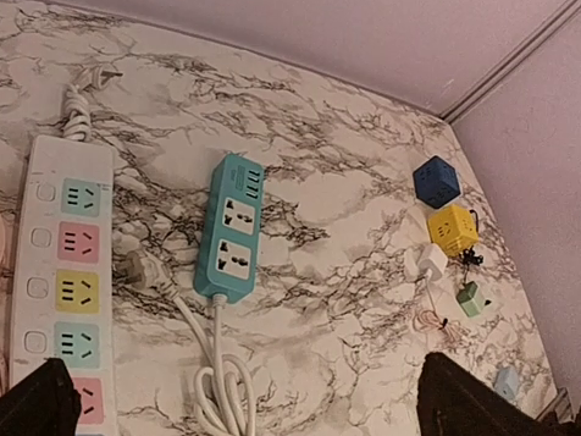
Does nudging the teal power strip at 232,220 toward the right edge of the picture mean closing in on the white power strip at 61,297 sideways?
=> no
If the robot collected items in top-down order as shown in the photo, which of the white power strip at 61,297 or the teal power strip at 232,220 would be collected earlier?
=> the teal power strip
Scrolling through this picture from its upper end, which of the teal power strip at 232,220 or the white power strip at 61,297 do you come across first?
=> the teal power strip
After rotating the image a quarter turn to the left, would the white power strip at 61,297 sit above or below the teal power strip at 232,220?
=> below
